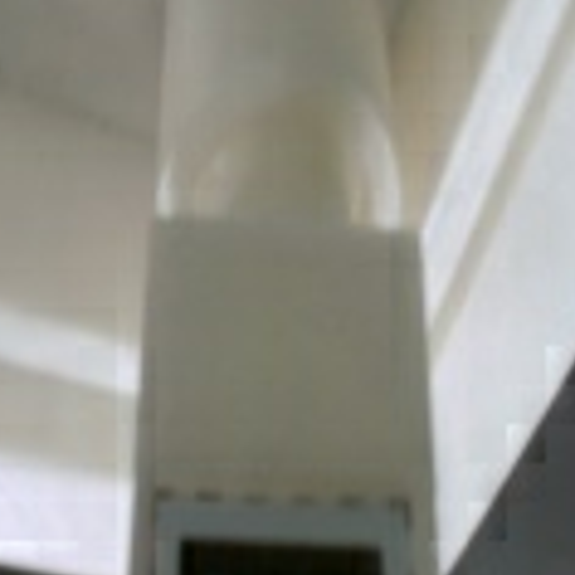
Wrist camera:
For this image, is the camera closer to pixel column 75, row 557 or not, when compared with pixel column 392, row 455? Return a boolean.
=> False
Check the photo: how much farther is pixel column 70, row 484 than pixel column 382, row 280?
=> 5.3cm.
Could you estimate how far pixel column 426, row 523 is from the camera?
=> 7.3cm.
How long would a straight line from pixel column 70, row 484 to pixel column 392, row 455 be?
=> 7.4cm.
Depth estimate for pixel column 553, row 246, please.
=> 10.9cm.
Please report the distance between the lens and pixel column 484, row 138.
=> 10.2cm.
